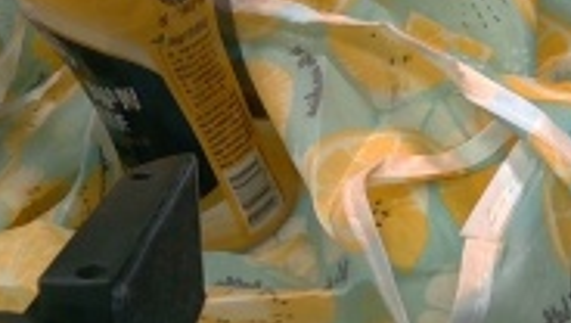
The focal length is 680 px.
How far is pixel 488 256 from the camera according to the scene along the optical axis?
0.135 metres

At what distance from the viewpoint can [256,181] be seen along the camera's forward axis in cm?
23.7

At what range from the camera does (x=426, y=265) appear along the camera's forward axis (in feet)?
0.490

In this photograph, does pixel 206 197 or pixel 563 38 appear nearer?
pixel 563 38

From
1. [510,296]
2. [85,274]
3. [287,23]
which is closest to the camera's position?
[85,274]

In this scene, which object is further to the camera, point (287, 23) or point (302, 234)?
point (302, 234)

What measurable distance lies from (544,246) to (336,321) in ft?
0.167

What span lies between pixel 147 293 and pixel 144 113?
139 mm

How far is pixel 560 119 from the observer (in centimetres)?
15.1

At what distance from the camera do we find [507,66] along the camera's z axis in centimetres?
18.2

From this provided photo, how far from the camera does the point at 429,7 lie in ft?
0.671

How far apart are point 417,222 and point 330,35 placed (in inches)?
2.83

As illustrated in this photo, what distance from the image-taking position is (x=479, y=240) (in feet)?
0.450

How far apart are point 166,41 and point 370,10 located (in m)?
0.070

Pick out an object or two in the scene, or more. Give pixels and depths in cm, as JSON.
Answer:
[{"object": "lemon-print bag", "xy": [404, 91], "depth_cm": 18.1}]

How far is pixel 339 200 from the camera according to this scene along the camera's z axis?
15.7cm

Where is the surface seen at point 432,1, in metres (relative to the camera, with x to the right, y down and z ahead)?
(0.045, -0.049, 0.203)

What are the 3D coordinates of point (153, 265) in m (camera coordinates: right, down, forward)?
(-0.015, 0.012, 0.077)
